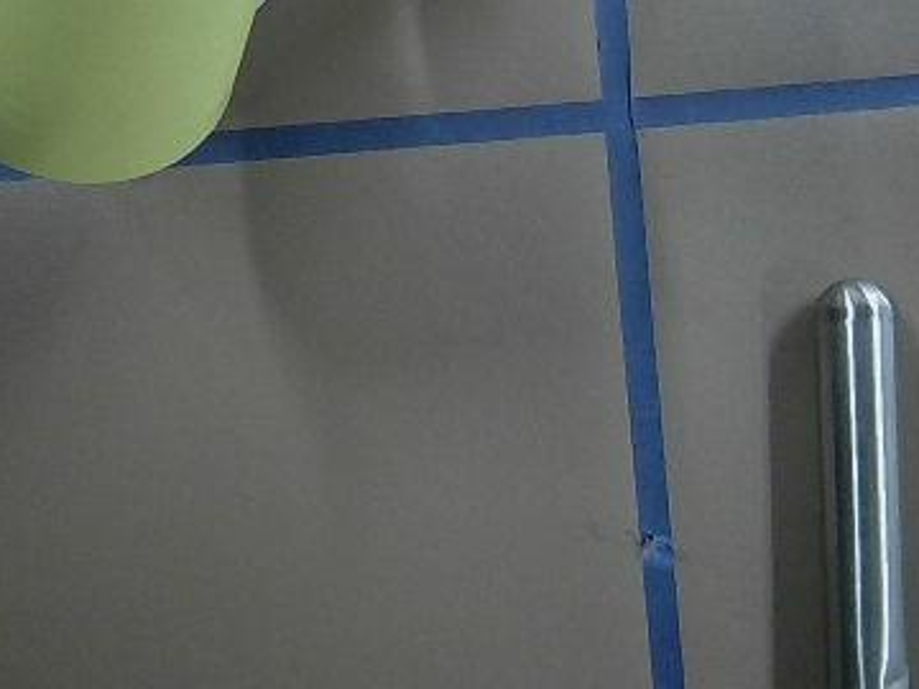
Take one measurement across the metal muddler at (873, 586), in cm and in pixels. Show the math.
True size ≈ 2.0 cm
Endpoints: (829, 588), (900, 586)
Size in pixels = √((900 − 829)² + (588 − 586)²) = 71 px
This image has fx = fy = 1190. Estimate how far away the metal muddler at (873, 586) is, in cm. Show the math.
Distance = focal length × true size / size in pixels = 1190 × 2.0 / 71 = 33.5 cm
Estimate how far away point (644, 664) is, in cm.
36.5
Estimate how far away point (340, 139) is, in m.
0.360
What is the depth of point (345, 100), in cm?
35.9
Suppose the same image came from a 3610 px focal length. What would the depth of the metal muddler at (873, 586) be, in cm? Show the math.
Distance = focal length × true size / size in pixels = 3610 × 2.0 / 71 = 101.7 cm
